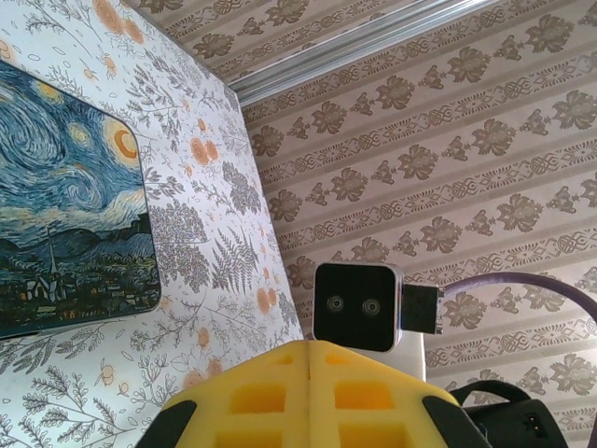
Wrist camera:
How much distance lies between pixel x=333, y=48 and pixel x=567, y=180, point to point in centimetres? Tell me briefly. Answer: The straight-line distance between pixel x=333, y=48 and pixel x=567, y=180 is 48.3 centimetres.
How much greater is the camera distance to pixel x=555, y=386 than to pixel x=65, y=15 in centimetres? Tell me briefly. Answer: Measured from the camera, pixel x=555, y=386 sits behind pixel x=65, y=15 by 28.1 centimetres.
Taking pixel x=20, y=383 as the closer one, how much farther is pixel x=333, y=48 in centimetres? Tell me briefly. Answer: From the viewpoint, pixel x=333, y=48 is farther than pixel x=20, y=383 by approximately 49.5 centimetres.
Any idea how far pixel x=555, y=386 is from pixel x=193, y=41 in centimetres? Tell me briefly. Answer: The Euclidean distance from pixel x=555, y=386 to pixel x=193, y=41 measures 83.9 centimetres.
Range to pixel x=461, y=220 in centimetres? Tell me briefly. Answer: Along the camera's viewing axis, pixel x=461, y=220 is 65.6 centimetres out.
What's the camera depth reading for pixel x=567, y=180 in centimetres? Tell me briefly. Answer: From the viewpoint of this photo, pixel x=567, y=180 is 61.2 centimetres away.
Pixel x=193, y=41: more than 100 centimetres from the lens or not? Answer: nope
